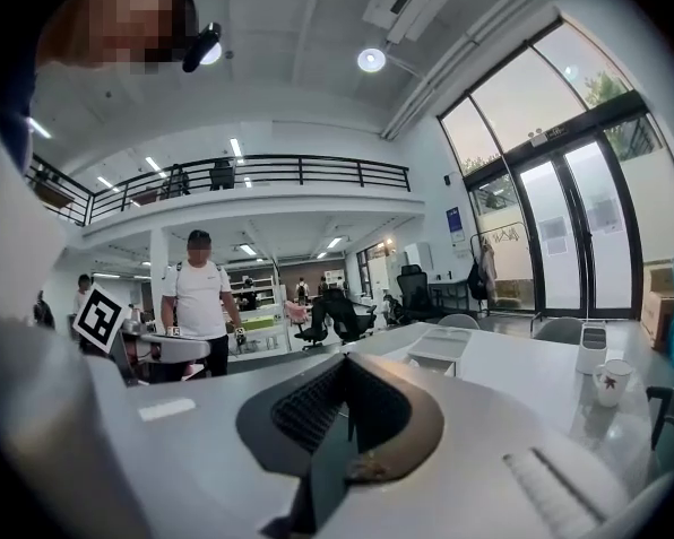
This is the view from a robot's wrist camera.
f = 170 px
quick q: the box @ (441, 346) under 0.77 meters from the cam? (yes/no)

yes

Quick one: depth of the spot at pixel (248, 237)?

roughly 422.7 centimeters

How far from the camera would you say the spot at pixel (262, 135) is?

roughly 293.8 centimeters

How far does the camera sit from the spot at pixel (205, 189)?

roughly 281.7 centimeters

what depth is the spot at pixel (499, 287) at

roughly 219.5 centimeters

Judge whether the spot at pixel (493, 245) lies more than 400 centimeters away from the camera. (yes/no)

no

